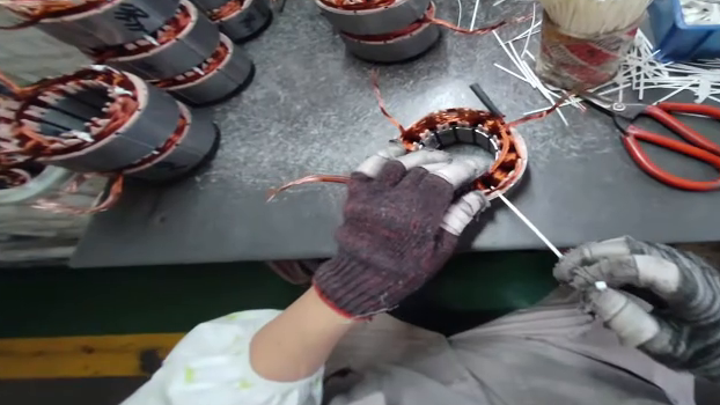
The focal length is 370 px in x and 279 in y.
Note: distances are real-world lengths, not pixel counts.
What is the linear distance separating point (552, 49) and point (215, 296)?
1.524m

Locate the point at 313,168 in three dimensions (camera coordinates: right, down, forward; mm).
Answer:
(-47, -48, 402)

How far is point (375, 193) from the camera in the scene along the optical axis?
266mm

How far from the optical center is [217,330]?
1.139 ft

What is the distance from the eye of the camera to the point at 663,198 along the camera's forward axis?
282mm

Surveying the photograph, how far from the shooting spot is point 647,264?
0.612ft

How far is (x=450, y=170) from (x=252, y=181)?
0.797ft

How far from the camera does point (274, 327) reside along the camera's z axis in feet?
0.984

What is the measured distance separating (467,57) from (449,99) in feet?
0.250

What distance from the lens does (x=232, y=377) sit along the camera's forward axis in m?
0.296

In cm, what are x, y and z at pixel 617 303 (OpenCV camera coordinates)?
(14.6, 7.8, 20.1)

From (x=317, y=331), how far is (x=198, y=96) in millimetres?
353

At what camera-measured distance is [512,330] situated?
448mm

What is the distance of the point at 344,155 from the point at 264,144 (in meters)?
0.095

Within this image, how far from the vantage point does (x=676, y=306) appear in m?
0.185

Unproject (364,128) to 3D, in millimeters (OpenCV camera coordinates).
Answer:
(4, -105, 398)

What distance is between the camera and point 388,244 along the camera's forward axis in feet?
0.811

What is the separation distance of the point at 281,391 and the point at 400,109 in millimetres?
323
